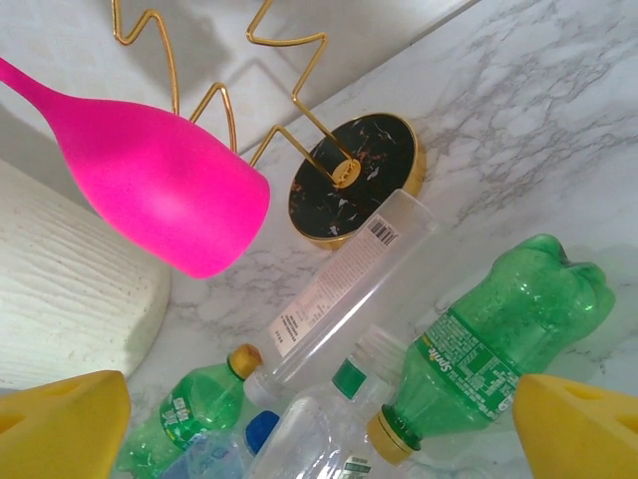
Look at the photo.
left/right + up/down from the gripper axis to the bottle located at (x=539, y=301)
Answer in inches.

right: 4.5 in, then down: 1.7 in

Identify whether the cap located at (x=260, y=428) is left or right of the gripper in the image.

left

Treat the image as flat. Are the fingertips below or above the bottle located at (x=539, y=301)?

below

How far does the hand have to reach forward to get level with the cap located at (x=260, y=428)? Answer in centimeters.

14.0 cm

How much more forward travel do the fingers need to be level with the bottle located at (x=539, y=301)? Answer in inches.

4.2 in

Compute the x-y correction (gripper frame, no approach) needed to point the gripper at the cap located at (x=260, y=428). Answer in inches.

left: 1.8 in, then down: 7.0 in

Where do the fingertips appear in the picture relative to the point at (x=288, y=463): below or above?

above

